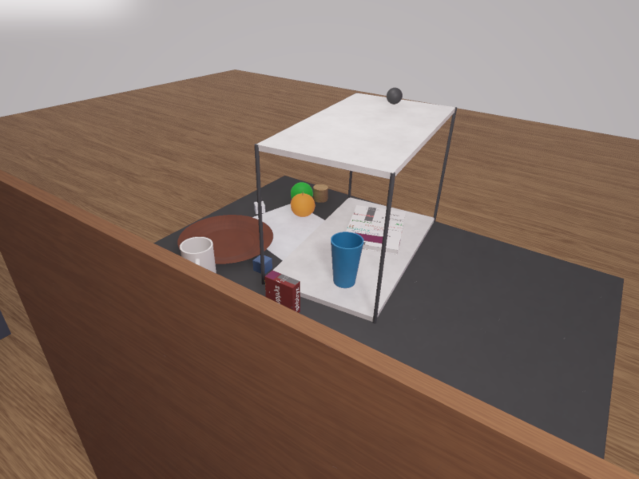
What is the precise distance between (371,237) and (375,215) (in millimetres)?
118

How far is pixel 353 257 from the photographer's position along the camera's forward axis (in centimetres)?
89.5

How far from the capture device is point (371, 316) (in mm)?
869

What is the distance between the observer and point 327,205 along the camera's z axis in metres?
1.305

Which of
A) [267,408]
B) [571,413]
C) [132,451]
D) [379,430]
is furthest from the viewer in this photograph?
[132,451]

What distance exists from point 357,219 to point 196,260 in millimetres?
464

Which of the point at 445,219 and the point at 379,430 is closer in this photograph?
the point at 379,430

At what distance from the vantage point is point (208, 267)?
0.934 m

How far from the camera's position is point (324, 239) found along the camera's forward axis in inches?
43.88

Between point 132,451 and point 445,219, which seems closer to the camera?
point 132,451

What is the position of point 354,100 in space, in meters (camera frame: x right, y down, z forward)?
(0.088, -0.350, 1.096)

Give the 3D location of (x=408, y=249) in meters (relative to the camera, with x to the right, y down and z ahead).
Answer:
(0.223, 0.025, 1.086)

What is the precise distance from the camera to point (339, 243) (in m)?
0.945

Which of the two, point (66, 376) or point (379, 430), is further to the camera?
point (66, 376)

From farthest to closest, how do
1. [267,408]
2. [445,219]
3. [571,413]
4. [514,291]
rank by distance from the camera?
[445,219]
[514,291]
[571,413]
[267,408]

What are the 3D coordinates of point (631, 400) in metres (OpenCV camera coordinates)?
(1.160, 0.599, 1.615)

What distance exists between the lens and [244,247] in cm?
108.8

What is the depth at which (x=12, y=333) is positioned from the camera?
182.2 cm

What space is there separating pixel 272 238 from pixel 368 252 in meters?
0.243

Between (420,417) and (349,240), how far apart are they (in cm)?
60.3

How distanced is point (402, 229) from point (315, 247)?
0.255 meters

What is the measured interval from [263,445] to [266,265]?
0.494m

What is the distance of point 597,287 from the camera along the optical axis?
0.993 metres
